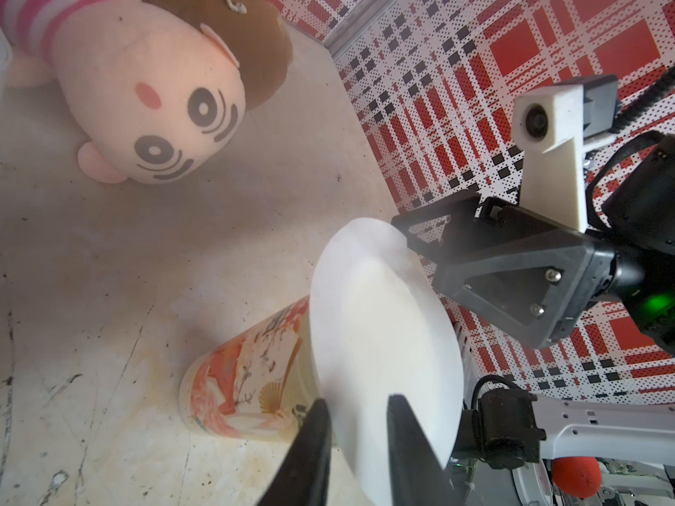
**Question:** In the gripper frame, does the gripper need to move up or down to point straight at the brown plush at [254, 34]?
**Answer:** up

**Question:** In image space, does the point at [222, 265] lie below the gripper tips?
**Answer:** no

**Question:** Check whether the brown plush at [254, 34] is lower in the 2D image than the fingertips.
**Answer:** no

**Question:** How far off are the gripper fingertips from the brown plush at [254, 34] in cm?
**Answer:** 32.1

